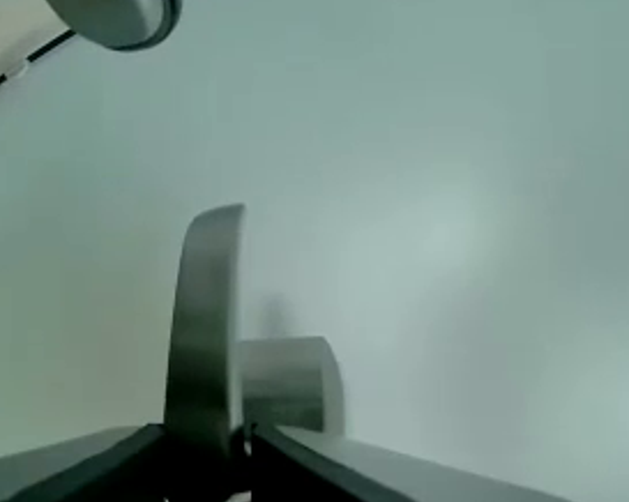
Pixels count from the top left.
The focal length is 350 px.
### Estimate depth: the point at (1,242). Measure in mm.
405mm

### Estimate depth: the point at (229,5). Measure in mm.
493mm

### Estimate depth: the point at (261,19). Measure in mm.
469mm

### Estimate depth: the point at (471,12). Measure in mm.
418mm

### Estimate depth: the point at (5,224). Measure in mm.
417mm

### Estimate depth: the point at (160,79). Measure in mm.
465mm

